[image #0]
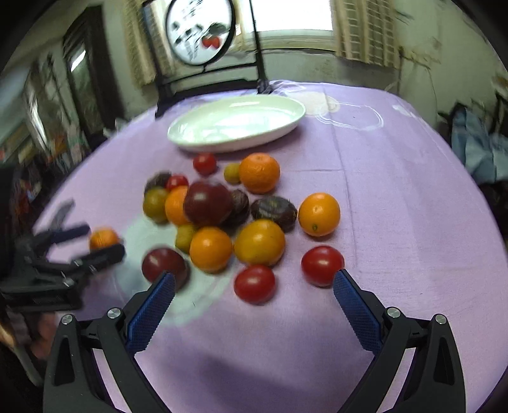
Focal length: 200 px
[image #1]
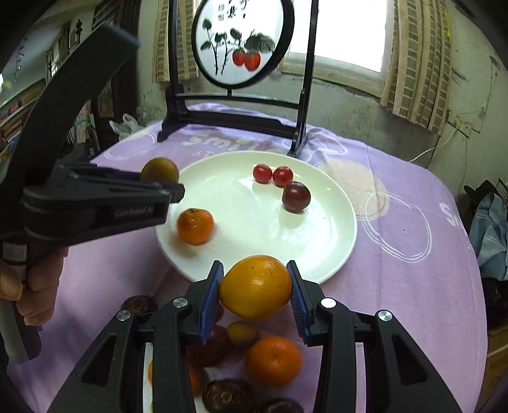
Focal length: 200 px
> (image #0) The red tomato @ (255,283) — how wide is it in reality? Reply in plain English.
Approximately 0.030 m.
